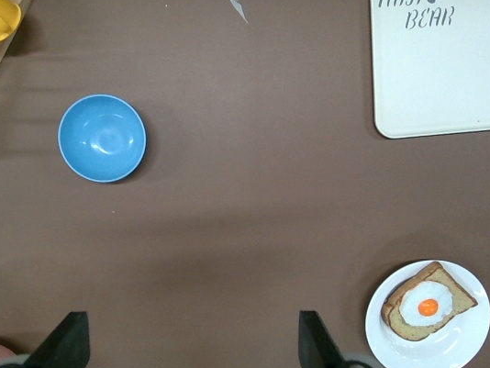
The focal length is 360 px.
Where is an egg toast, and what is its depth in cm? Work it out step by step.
Position in the image: (433, 272)
Edges: (392, 329), (456, 282)
Apparent size = sqrt((456 - 392)**2 + (329 - 282)**2) = 79 px
Physical size ~ 13.5 cm
Depth = focal length * physical size / apparent size = 360 * 13.5 / 79 = 61.5 cm
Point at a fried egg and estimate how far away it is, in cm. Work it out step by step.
Position in the image: (428, 303)
Edges: (401, 303), (451, 303)
Apparent size = 451 - 401 = 50 px
Physical size ~ 8.7 cm
Depth = focal length * physical size / apparent size = 360 * 8.7 / 50 = 62.6 cm
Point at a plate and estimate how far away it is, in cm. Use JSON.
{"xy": [446, 350], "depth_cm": 64.4}
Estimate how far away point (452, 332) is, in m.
0.645
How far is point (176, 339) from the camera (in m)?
0.644
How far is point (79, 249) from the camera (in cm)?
61.9
